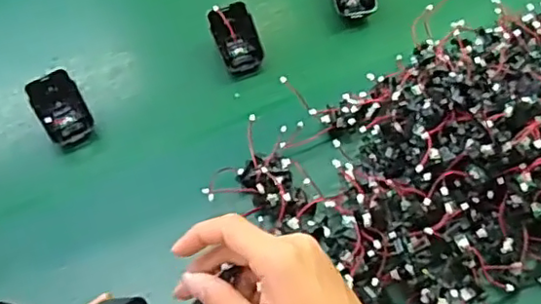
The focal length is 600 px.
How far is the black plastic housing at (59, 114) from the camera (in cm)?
55.2
